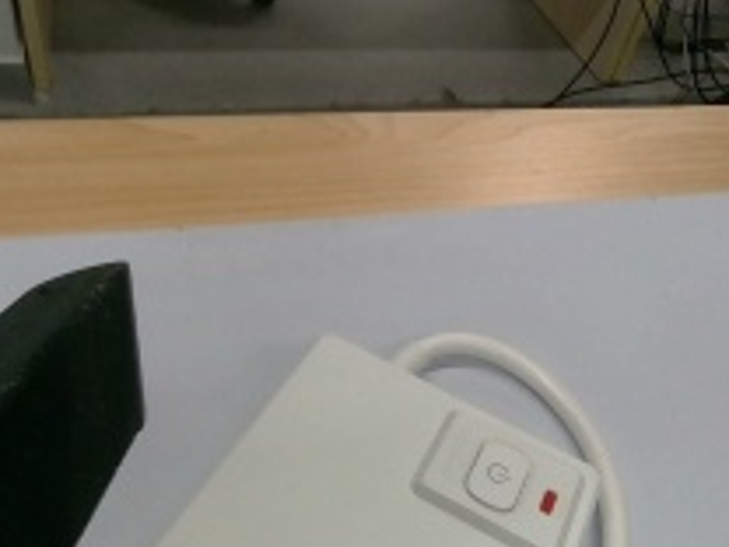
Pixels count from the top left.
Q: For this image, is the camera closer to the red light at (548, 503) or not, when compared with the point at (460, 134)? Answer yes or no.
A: yes
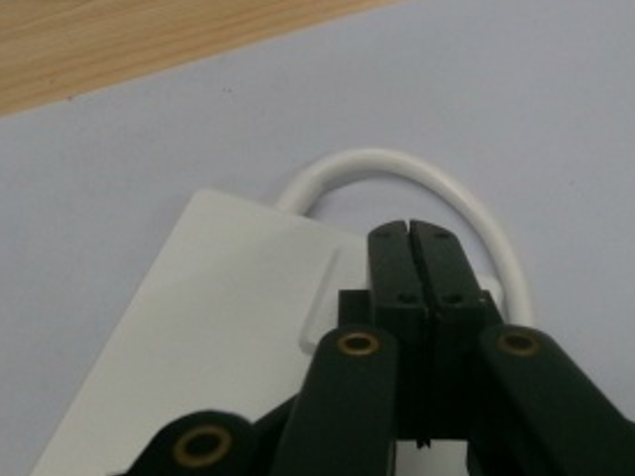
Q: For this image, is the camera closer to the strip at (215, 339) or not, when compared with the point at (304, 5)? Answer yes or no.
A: yes
